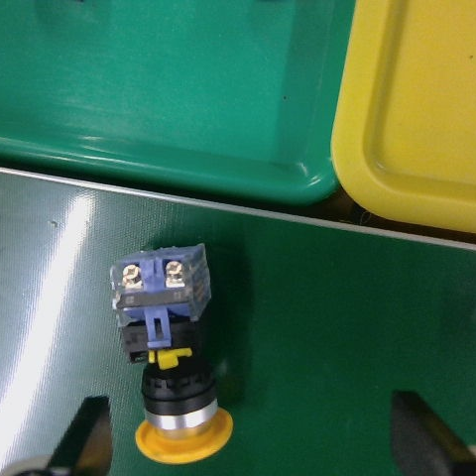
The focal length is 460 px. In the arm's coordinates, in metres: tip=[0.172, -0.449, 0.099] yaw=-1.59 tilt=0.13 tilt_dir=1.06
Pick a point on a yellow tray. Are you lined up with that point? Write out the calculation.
Yellow tray: at (430, 136)
Going straight down, the gripper lands at: (250, 370)
Offset right in the image ≈ 0.093 m
Offset up in the image ≈ 0.105 m
Image right, in the arm's axes = (cos(yaw), sin(yaw)) = (cos(-1.59), sin(-1.59)) = (-0.019, -1.000)
Image up, in the arm's axes = (-sin(yaw), cos(yaw)) = (1.000, -0.019)
Move = offset right × image right + offset up × image up = 0.093 × (-0.019, -1.000) + 0.105 × (1.000, -0.019) = (0.103, -0.095) m
Target = tip + move = (0.172, -0.449) + (0.103, -0.095) = (0.275, -0.544) m
Distance to move = √(0.103² + (-0.095)²) = 0.140 m
Lined up (within 0.02 m)? 0.140 ≥ 0.02, so no
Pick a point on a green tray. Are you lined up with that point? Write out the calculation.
Green tray: at (209, 96)
Going straight down, the gripper lands at: (250, 370)
Offset right in the image ≈ -0.022 m
Offset up in the image ≈ 0.131 m
Image right, in the arm's axes = (cos(yaw), sin(yaw)) = (cos(-1.59), sin(-1.59)) = (-0.019, -1.000)
Image up, in the arm's axes = (-sin(yaw), cos(yaw)) = (1.000, -0.019)
Move = offset right × image right + offset up × image up = -0.022 × (-0.019, -1.000) + 0.131 × (1.000, -0.019) = (0.131, 0.020) m
Target = tip + move = (0.172, -0.449) + (0.131, 0.020) = (0.303, -0.429) m
Distance to move = √(0.131² + 0.020²) = 0.133 m
Lined up (within 0.02 m)? 0.133 ≥ 0.02, so no
